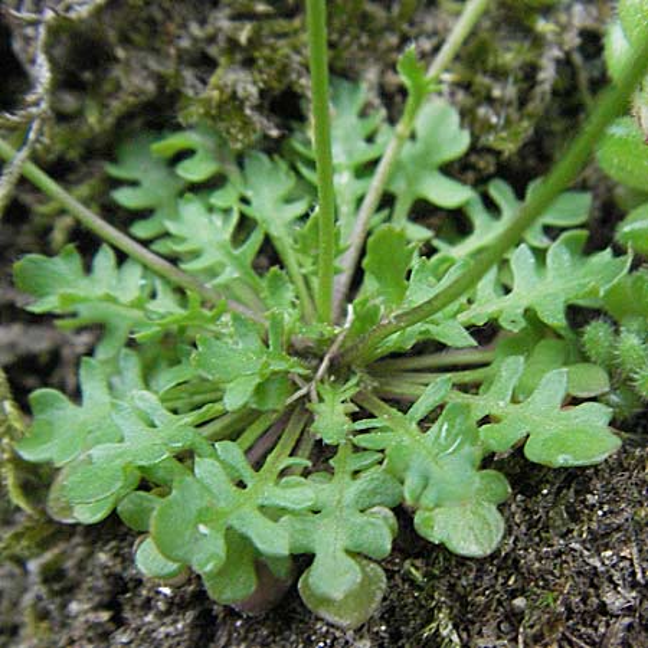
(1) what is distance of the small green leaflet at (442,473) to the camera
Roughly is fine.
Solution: 10 cm
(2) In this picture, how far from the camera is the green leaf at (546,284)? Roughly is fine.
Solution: 11 cm
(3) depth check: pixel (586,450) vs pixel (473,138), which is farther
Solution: Pixel (473,138)
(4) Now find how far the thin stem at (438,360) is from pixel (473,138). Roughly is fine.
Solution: 3 cm
